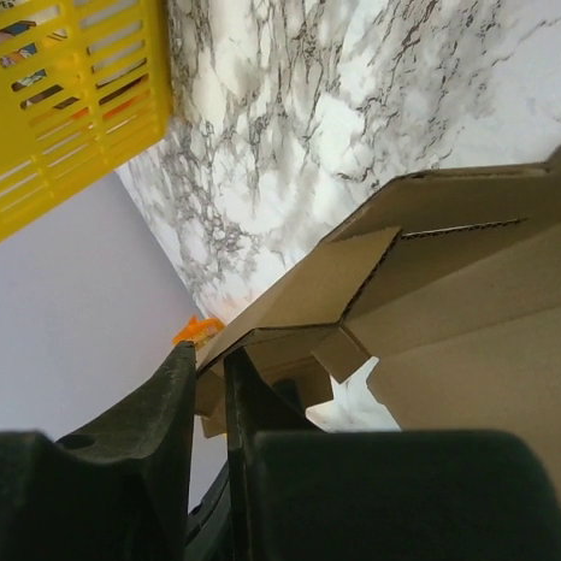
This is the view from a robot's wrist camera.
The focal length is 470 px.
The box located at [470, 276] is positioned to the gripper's right.
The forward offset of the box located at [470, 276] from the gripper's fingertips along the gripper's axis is 0.031 m.
